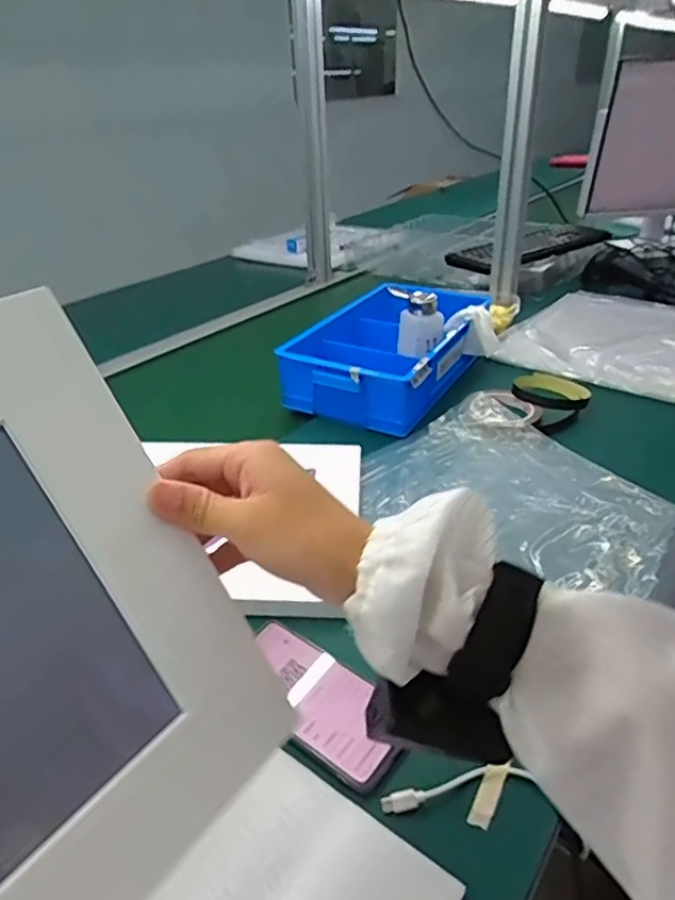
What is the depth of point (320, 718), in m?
0.440
